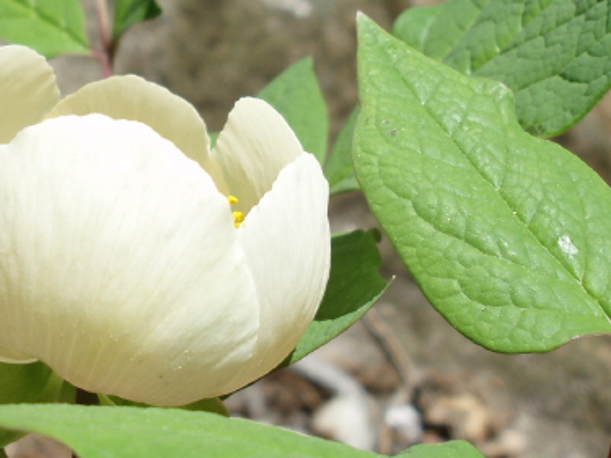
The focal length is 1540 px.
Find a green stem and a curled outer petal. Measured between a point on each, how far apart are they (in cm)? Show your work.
Green stem: at (103, 26), depth ≈ 39.8 cm
Curled outer petal: at (287, 261), depth ≈ 26.7 cm
Difference in the image plane ≈ 6.7 cm
Depth difference = 39.8 - 26.7 = 13.1 cm
Total distance = √(difference in the image plane² + depth difference²) = √(6.7² + 13.1²) = 14.7 cm
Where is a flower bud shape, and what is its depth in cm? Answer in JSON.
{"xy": [114, 230], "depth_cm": 26.1}
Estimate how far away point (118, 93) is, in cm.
31.1
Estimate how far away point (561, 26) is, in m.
0.315
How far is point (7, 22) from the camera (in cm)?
39.6
